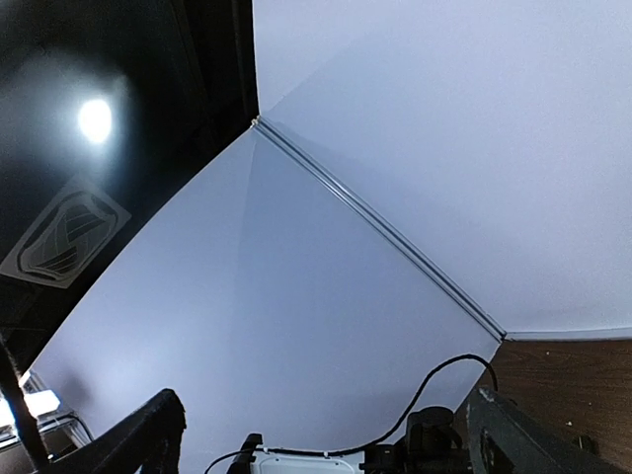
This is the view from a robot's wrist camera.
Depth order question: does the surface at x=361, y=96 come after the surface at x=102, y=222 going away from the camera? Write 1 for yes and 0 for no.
0
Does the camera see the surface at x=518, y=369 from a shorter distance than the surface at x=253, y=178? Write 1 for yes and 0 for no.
1
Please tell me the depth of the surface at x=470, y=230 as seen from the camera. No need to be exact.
63cm
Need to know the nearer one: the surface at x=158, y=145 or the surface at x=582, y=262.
The surface at x=582, y=262
